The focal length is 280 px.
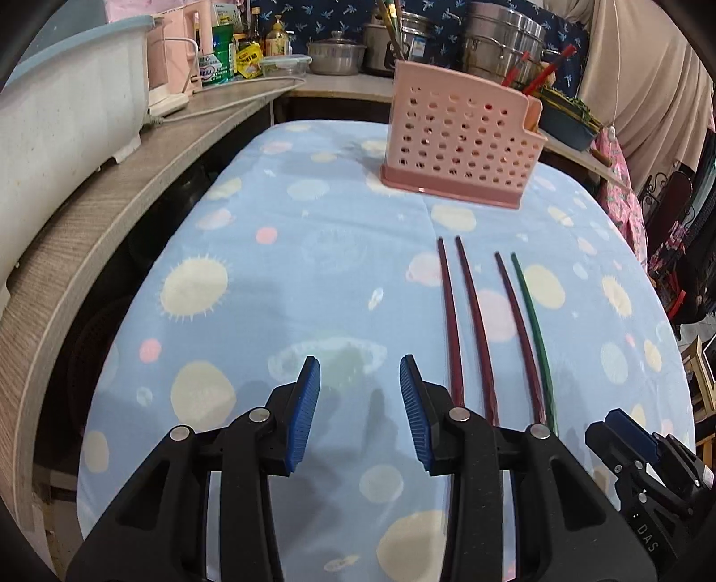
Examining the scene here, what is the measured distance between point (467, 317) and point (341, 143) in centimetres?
31.3

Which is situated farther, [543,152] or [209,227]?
[543,152]

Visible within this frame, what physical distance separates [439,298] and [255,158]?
29.8cm

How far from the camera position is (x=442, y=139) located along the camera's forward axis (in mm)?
244

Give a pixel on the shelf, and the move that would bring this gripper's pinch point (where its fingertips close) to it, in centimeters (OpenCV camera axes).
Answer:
[340, 81], offset (-4.8, -59.3, 45.0)

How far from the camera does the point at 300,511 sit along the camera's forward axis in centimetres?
10.9

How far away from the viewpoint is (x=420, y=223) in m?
0.256

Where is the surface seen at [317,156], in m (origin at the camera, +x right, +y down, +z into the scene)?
(-0.055, -0.177, 0.332)

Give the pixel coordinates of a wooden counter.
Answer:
(90, 215)

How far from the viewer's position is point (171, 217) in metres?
0.404

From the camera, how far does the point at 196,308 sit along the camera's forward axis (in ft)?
0.591

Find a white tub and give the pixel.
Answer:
(58,103)

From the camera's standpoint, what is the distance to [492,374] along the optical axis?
0.546ft

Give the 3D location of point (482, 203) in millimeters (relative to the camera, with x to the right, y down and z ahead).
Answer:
(147, -104, 293)

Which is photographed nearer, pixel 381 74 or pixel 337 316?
pixel 337 316

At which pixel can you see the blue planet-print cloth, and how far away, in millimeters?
[278,251], 220 millimeters

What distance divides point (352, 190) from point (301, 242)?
0.320 ft

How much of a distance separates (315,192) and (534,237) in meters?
0.253

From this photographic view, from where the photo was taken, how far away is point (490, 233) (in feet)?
0.851

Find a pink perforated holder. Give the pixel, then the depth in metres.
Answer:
(461, 134), 0.236 metres

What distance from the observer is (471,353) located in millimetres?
176

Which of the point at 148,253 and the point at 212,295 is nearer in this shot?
the point at 212,295
